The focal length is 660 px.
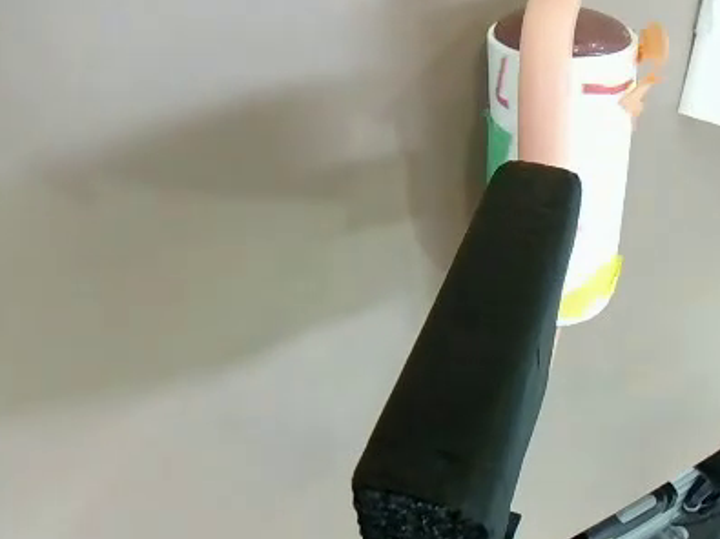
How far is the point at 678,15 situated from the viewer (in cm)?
23.6

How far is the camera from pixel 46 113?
15.2 cm

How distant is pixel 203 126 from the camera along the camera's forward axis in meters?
0.18

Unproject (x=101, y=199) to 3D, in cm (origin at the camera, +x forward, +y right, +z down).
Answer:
(17.1, -7.0, -2.0)

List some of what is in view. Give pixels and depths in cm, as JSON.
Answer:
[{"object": "roller", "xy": [476, 359], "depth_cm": 9.5}]

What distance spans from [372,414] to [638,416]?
22.4cm

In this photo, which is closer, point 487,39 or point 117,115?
point 117,115

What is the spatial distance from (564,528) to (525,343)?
39.9 cm

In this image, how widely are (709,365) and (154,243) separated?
1.288ft

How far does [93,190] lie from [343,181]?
76mm

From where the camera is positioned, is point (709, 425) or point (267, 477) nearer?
point (267, 477)

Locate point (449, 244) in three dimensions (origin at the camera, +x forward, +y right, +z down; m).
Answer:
(0.241, 0.033, -0.009)

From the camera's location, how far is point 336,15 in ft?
0.58

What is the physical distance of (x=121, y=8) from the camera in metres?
0.15

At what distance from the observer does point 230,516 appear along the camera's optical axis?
258 mm

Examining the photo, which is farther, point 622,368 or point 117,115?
point 622,368

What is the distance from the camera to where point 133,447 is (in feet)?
0.71

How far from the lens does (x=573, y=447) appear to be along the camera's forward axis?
1.224ft
